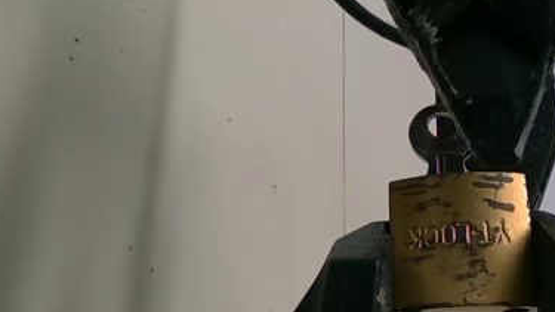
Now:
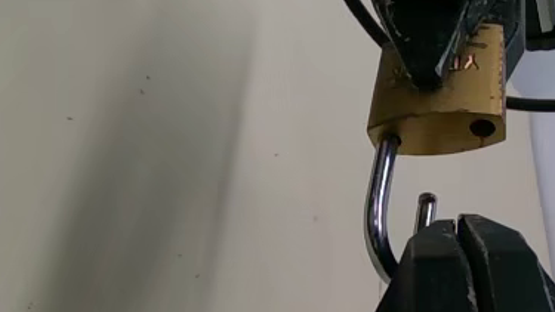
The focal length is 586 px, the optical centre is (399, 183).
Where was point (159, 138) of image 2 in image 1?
[90, 114]
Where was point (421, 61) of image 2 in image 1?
moved
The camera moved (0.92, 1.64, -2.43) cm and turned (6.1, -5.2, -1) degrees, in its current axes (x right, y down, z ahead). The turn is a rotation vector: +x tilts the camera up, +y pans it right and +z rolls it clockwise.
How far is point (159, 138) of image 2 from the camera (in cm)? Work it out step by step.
Match in image 1: (90, 114)
Lens distortion: small
Without the rotation = (90, 114) rotated by (-6.1, 5.2, 1) degrees = (158, 174)
Disparity in y = 174 - 138 = 36 px
Pixels from centre = 174 - 183 = -9 px
Depth = (focal length * move down - pixels from centre * move ahead) / disparity = (586 * 1.64 - (-9) * (-2.43)) / 36 = (961.04 - 21.87) / 36 = 939.17 / 36 = 26.1 cm
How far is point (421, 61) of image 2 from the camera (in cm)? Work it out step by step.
Match in image 1: it moved, so can't triangulate
Depth by eye ≈ 11.0 cm
